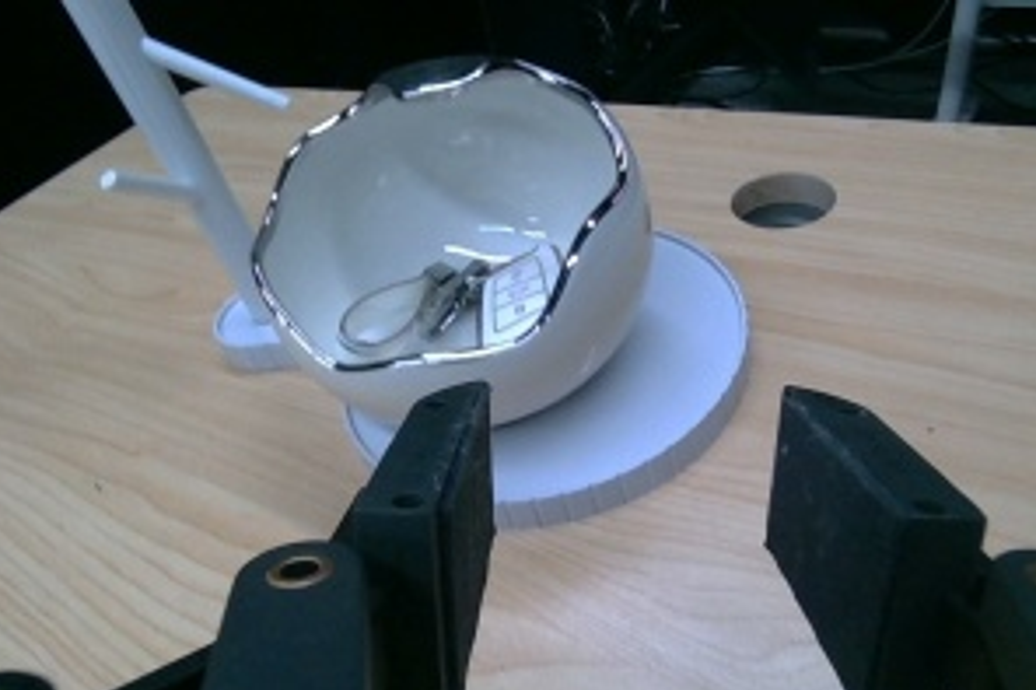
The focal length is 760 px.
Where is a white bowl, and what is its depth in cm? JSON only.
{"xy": [453, 246], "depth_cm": 32.1}
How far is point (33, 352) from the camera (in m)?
0.413
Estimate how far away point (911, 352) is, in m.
0.289
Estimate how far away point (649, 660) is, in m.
0.225
